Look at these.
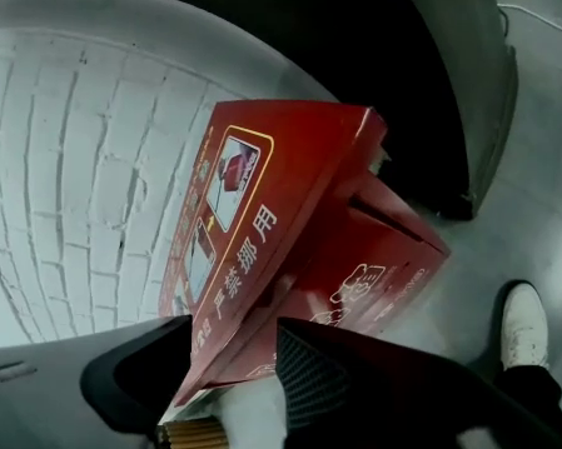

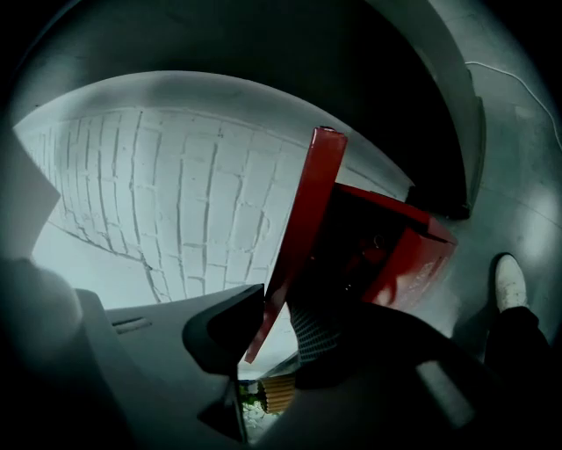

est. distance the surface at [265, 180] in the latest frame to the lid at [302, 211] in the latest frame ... 20.8 cm
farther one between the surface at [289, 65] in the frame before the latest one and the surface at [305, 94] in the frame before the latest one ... the surface at [305, 94] in the frame before the latest one
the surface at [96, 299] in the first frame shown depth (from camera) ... 29.5 cm
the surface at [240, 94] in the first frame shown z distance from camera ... 24.5 cm
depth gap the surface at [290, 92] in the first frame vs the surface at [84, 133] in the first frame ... 11.8 cm
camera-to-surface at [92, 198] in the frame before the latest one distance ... 20.9 cm
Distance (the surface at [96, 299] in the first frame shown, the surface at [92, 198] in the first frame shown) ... 27.6 cm
